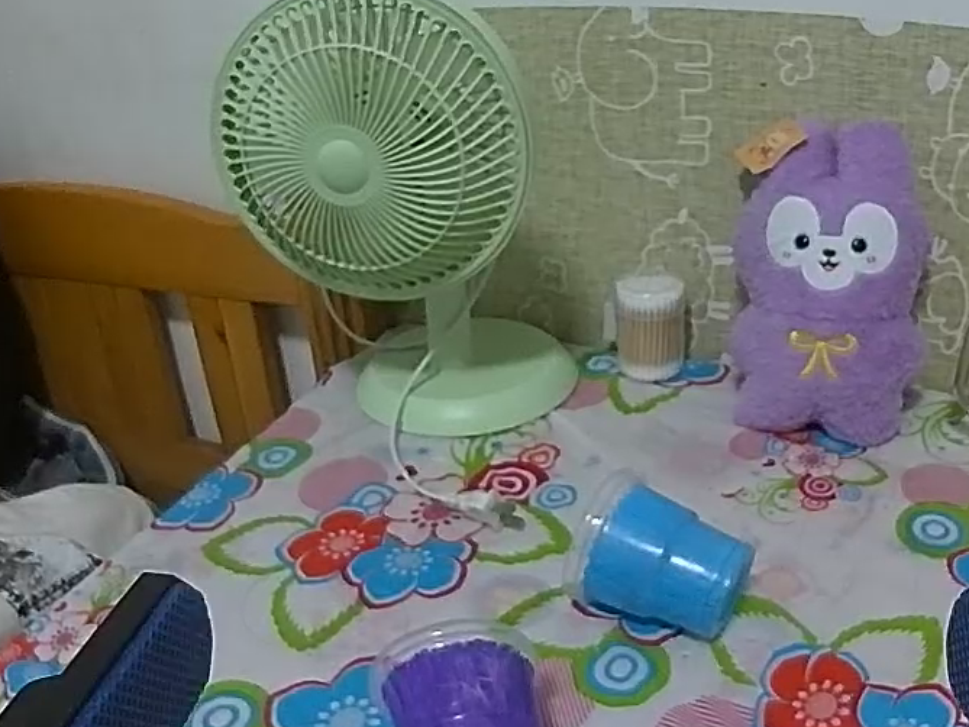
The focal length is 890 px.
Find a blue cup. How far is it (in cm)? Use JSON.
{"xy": [665, 556], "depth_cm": 42.6}
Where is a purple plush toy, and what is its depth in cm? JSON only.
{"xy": [824, 288], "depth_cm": 58.0}
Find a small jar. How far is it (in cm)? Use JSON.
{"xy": [651, 332], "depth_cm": 69.2}
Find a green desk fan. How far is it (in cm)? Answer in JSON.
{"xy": [390, 209], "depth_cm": 53.3}
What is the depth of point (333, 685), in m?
0.41
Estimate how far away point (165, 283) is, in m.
0.87
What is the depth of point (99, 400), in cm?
99.2
